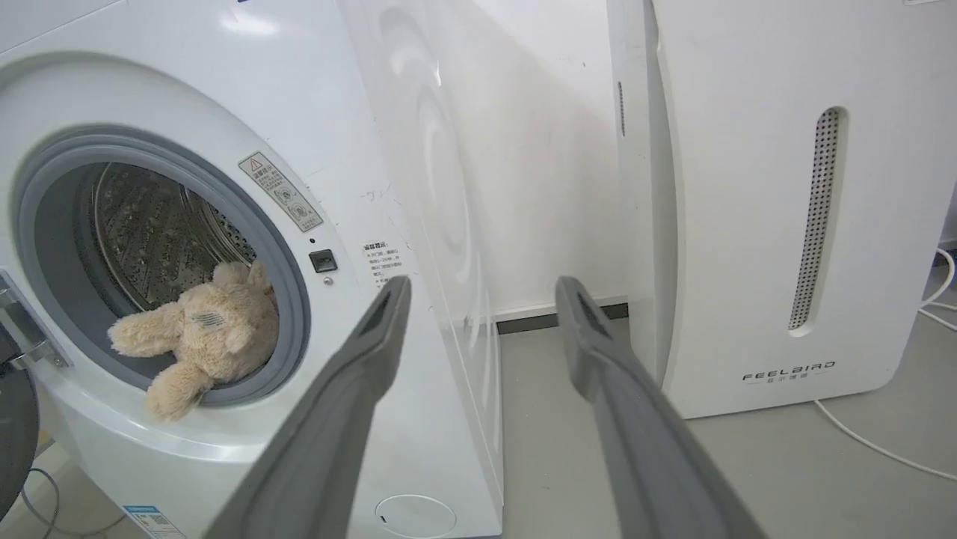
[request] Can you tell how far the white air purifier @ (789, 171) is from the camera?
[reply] 0.430 metres
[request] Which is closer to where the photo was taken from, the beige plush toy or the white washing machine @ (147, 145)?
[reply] the white washing machine
